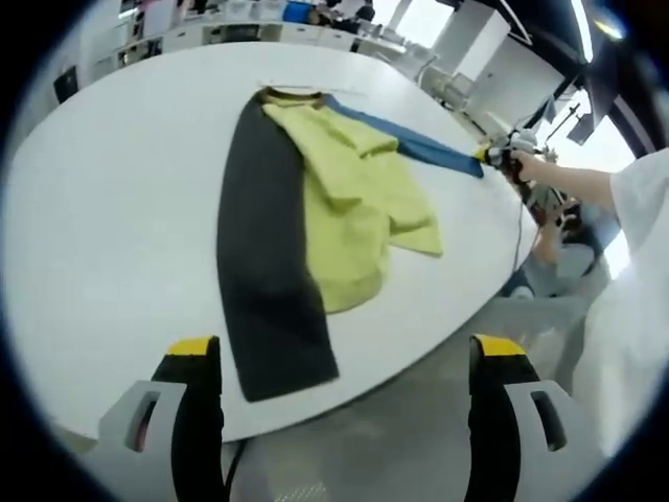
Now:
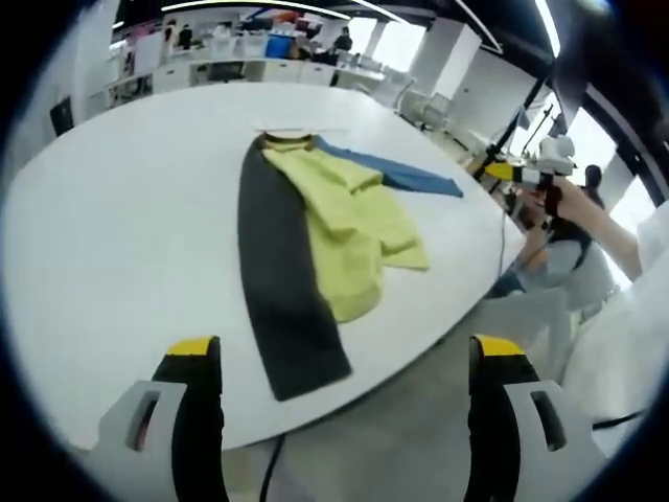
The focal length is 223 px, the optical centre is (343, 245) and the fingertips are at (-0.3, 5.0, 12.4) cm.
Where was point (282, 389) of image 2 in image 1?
[255, 389]
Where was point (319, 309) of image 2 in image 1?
[305, 291]
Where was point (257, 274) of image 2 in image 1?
[236, 245]
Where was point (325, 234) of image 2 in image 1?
[324, 201]
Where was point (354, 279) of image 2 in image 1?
[353, 259]
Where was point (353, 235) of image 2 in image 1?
[357, 206]
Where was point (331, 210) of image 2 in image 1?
[334, 174]
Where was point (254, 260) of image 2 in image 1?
[235, 229]
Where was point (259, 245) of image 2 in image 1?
[244, 210]
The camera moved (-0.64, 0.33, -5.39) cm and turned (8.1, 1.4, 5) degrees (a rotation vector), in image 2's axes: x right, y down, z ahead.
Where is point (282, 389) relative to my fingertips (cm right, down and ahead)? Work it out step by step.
Match in image 1: (255, 389)
Lens distortion: too large to triangulate
Estimated depth ~ 18.4 cm
Right of the camera ~ -6.1 cm
Down from the camera ~ 14.5 cm
Offset = (right, down, depth) - fingertips = (-6.1, 14.5, 18.4) - (-0.3, 5.0, 12.4) = (-5.8, 9.5, 6.0) cm
Between the fingers? no
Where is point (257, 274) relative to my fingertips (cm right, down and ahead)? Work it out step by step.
Match in image 1: (236, 245)
Lens distortion: too large to triangulate
Estimated depth ~ 24.6 cm
Right of the camera ~ -10.0 cm
Down from the camera ~ 3.4 cm
Offset = (right, down, depth) - fingertips = (-10.0, 3.4, 24.6) - (-0.3, 5.0, 12.4) = (-9.7, -1.6, 12.2) cm
Between the fingers? no
